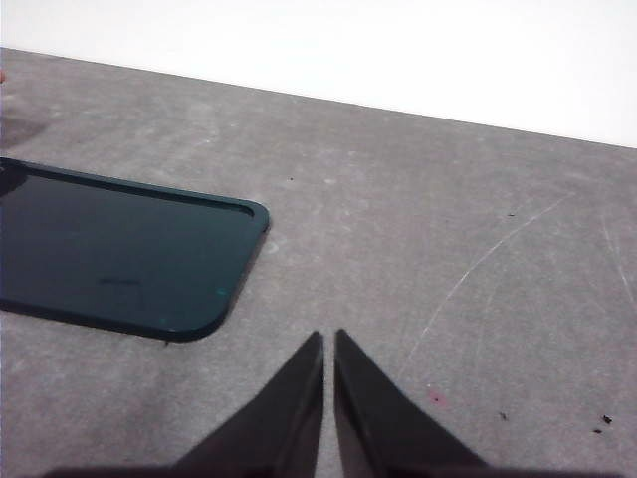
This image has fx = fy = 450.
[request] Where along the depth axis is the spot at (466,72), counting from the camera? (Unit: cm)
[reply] 63.0
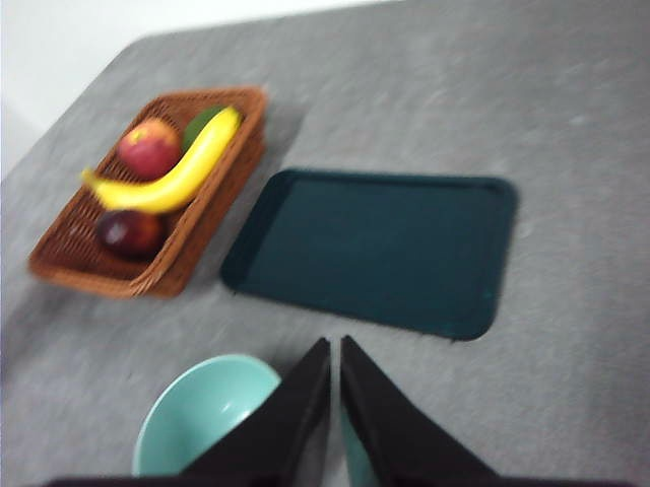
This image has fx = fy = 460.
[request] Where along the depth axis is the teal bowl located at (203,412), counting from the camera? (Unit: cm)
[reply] 36.7
